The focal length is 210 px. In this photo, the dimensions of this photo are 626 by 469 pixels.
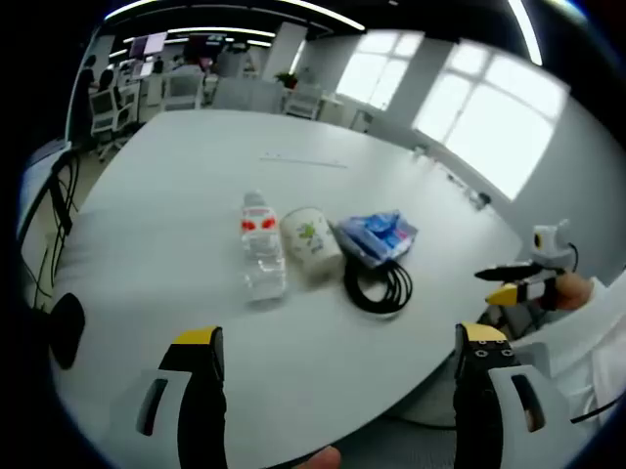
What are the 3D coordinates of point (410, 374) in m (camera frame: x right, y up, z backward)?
(0.104, -0.181, -0.223)

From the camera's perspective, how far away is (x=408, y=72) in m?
2.30

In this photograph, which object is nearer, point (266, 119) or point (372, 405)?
point (372, 405)

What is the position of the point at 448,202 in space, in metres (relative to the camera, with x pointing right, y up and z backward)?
(0.535, 0.174, -0.845)

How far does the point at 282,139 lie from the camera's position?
65.6cm

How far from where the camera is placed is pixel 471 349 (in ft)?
0.23

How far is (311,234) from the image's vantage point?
267 millimetres

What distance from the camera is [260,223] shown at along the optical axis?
9.76 inches

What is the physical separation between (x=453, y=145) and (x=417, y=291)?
258.1 centimetres

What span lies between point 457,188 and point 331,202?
3.974ft

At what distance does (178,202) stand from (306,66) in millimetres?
5663

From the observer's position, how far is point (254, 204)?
10.62 inches

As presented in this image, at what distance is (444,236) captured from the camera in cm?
55.7

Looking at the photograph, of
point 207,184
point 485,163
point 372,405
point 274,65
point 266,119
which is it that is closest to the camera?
point 372,405

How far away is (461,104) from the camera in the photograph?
6.054 ft

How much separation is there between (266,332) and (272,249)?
0.10m

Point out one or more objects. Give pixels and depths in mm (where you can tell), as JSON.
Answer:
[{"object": "clear plastic bottle", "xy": [261, 250]}, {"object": "coiled black cable", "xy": [380, 283]}, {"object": "wide white table", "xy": [177, 186], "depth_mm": 314}, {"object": "blue plastic bag", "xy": [380, 234], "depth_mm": 331}, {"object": "white cup", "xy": [310, 238], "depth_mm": 265}]

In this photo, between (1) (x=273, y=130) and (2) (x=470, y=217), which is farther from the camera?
(2) (x=470, y=217)
